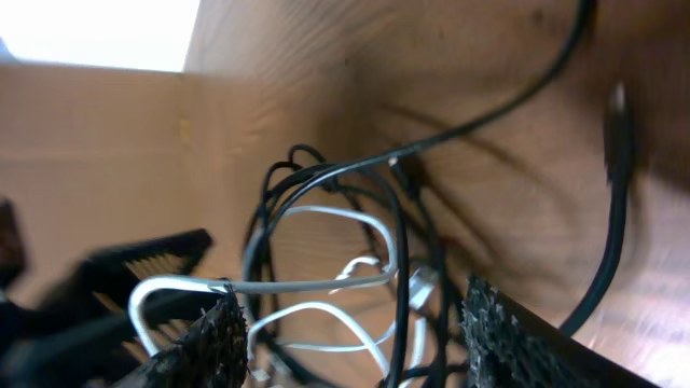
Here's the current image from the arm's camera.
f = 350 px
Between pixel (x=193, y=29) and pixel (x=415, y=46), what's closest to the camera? Weighing pixel (x=193, y=29) against pixel (x=415, y=46) for camera distance, the nearer is pixel (x=415, y=46).
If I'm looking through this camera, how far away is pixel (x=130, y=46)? From the lens, pixel (x=130, y=46) is about 82.2 cm away.
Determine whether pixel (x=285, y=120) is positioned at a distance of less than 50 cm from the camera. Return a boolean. True
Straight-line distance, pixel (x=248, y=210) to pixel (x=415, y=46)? The distance separating pixel (x=248, y=210) and pixel (x=415, y=46) is roughly 37.8 cm.
